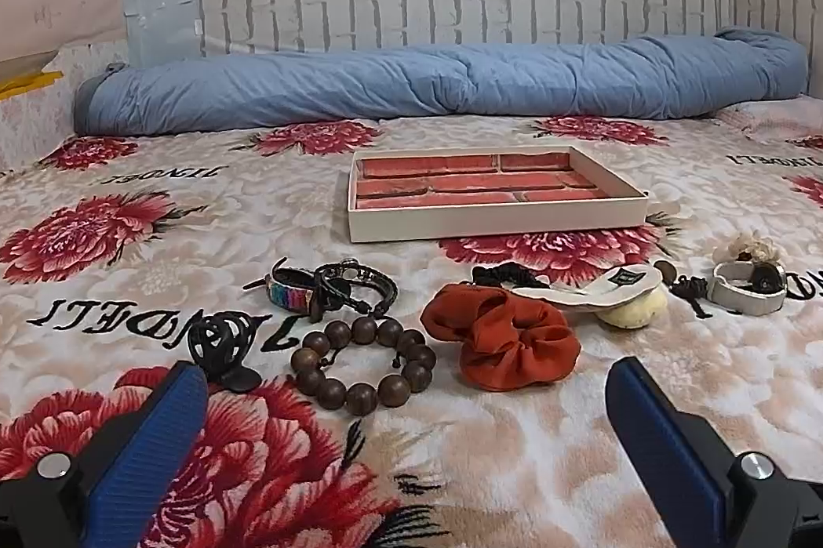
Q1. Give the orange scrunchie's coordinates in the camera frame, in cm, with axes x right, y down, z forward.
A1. (7.5, 7.2, 30.3)

